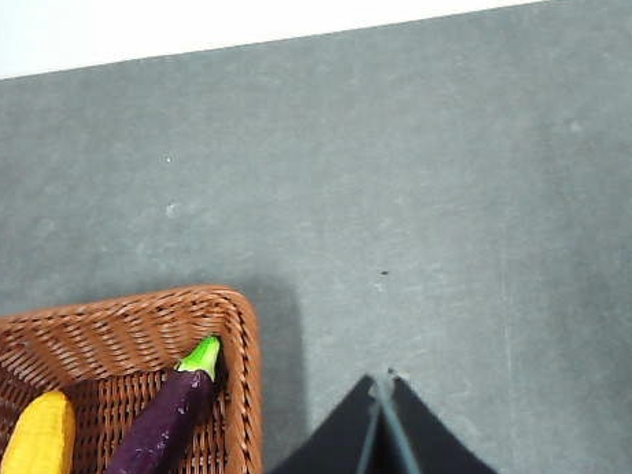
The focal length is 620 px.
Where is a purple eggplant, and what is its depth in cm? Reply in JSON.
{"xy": [147, 456], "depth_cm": 36.9}
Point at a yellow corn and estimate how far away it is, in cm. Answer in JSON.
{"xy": [37, 459], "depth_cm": 37.0}
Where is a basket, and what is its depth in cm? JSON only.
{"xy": [107, 352], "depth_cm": 42.1}
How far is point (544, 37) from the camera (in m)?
0.606
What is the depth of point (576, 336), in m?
0.445
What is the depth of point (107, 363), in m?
0.427
